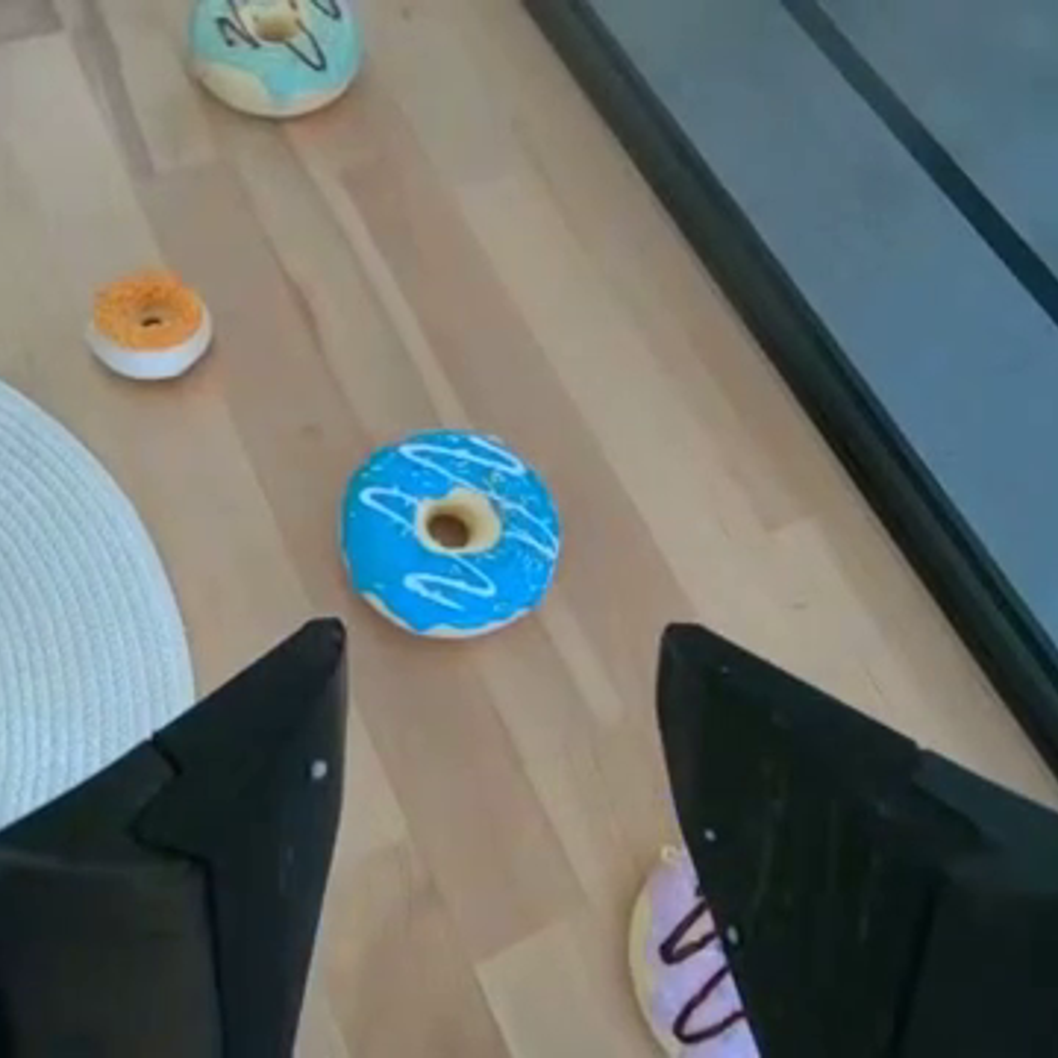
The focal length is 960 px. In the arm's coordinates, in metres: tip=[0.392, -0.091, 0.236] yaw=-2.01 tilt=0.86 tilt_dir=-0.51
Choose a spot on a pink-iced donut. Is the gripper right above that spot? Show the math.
Pink-iced donut: at (689, 956)
Going straight down, the gripper lands at: (377, 927)
Error right in the image ≈ 0.099 m
Error up in the image ≈ -0.010 m
Image right, in the arm's axes = (cos(yaw), sin(yaw)) = (cos(-2.01), sin(-2.01)) = (-0.425, -0.905)
Image up, in the arm's axes = (-sin(yaw), cos(yaw)) = (0.905, -0.425)
Move = error right · image right + error up · image up = 0.099 · (-0.425, -0.905) + (-0.010) · (0.905, -0.425) = (-0.051, -0.085) m
Target = tip + move = (0.392, -0.091) + (-0.051, -0.085) = (0.341, -0.176) m
Distance to move = √((-0.051)² + (-0.085)²) = 0.099 m
Lined up (within 0.02 m)? 0.099 ≥ 0.02, so no
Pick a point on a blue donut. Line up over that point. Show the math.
Blue donut: at (448, 536)
Going straight down, the gripper lands at: (377, 927)
Error right in the image ≈ 0.022 m
Error up in the image ≈ 0.139 m
Image right, in the arm's axes = (cos(yaw), sin(yaw)) = (cos(-2.01), sin(-2.01)) = (-0.425, -0.905)
Image up, in the arm's axes = (-sin(yaw), cos(yaw)) = (0.905, -0.425)
Move = error right · image right + error up · image up = 0.022 · (-0.425, -0.905) + 0.139 · (0.905, -0.425) = (0.116, -0.079) m
Target = tip + move = (0.392, -0.091) + (0.116, -0.079) = (0.508, -0.170) m
Distance to move = √(0.116² + (-0.079)²) = 0.140 m
Lined up before the move (within 0.02 m)? 0.140 ≥ 0.02, so no
